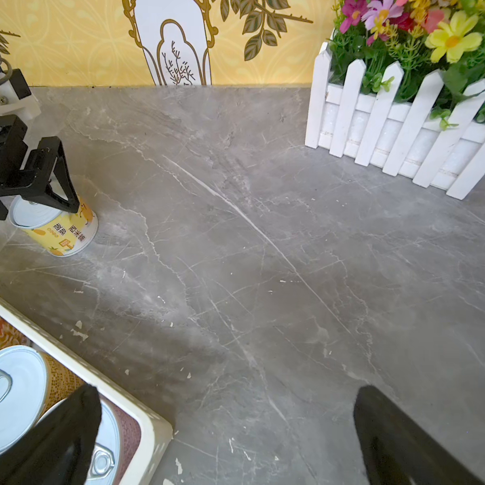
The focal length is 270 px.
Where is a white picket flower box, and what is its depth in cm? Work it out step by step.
Location: (387, 133)
Edge pixels: (411, 178), (433, 72)
Span in pixels = sqrt((433 - 411)**2 + (178 - 72)**2) = 108 px
True span ~ 12.1 cm
Distance from the camera = focal length * true span / span in pixels = 270 * 12.1 / 108 = 30.2 cm
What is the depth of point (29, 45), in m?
0.55
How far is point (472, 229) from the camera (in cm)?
30.5
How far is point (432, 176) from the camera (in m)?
0.32
